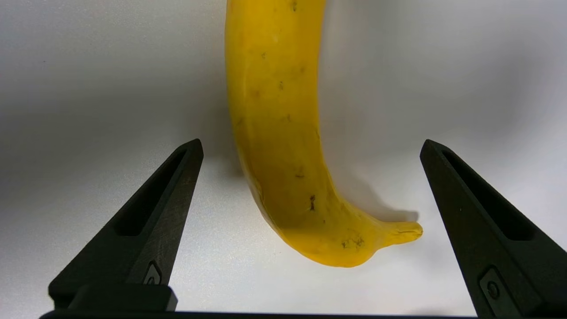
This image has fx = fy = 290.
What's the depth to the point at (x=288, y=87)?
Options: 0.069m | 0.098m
0.098m

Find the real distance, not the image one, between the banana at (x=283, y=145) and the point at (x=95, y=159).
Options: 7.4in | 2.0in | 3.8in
3.8in

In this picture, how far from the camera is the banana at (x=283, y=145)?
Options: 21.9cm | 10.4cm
10.4cm

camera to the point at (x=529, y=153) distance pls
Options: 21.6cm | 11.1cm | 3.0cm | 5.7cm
21.6cm

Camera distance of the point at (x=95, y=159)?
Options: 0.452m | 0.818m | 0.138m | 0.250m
0.138m

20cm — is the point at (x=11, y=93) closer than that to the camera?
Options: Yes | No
Yes

